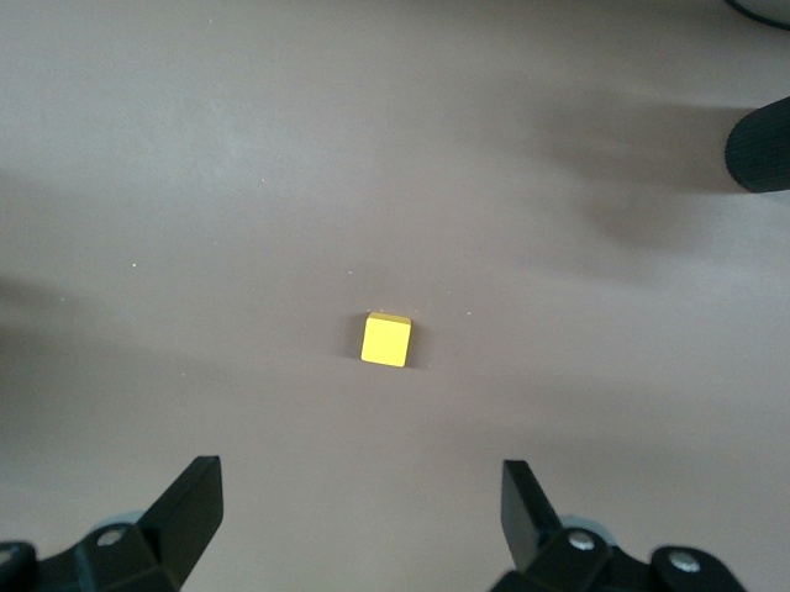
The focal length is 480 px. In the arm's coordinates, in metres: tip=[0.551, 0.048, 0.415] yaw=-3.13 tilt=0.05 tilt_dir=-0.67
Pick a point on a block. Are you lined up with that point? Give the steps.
Block: at (385, 339)
Where the gripper would land: (397, 322)
Offset right in the picture ≈ -0.014 m
Offset up in the picture ≈ -0.019 m
Picture right, in the arm's axes = (cos(yaw), sin(yaw)) = (cos(-3.13), sin(-3.13)) = (-1.000, -0.012)
Picture up, in the arm's axes = (-sin(yaw), cos(yaw)) = (0.012, -1.000)
Move = offset right × picture right + offset up × picture up = -0.014 × (-1.000, -0.012) + (-0.019) × (0.012, -1.000) = (0.014, 0.019) m
New position = tip + move = (0.551, 0.048) + (0.014, 0.019) = (0.565, 0.067) m
Length of the move = √(0.014² + 0.019²) = 0.024 m
Lined up (within 0.02 m)? 0.024 ≥ 0.02, so no
